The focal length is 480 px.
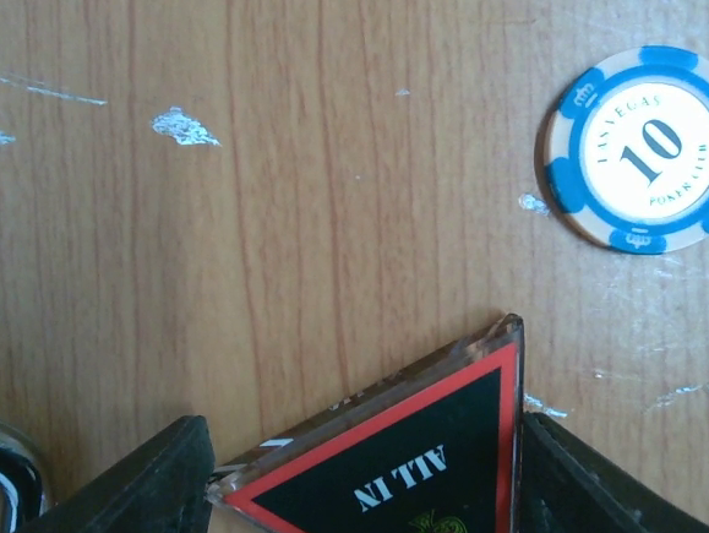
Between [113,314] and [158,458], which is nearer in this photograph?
[158,458]

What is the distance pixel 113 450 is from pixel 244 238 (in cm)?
5.2

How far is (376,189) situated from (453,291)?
0.03 meters

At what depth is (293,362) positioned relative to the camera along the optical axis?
0.10 meters

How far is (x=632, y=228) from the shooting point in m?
0.09

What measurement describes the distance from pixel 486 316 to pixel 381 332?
0.070 feet

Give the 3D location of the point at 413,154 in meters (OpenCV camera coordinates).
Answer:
(0.012, -0.022, 0.095)

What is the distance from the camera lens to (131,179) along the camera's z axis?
9.5 centimetres

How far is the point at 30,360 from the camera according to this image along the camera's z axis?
9.7 centimetres

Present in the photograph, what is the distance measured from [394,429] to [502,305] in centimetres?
3.2

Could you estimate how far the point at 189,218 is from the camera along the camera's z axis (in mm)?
95

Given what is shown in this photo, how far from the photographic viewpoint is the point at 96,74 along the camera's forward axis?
0.308 feet

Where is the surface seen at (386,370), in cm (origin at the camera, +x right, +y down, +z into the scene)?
(0.6, 2.1, 9.7)

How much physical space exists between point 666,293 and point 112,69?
11.9 centimetres

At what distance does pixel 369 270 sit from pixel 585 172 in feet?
0.15

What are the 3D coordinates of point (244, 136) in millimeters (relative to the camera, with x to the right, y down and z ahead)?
(-22, -26, 94)

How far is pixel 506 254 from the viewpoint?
95mm

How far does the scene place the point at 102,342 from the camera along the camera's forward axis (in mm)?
97

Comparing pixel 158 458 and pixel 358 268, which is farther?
pixel 358 268

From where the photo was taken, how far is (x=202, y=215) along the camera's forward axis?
0.10m
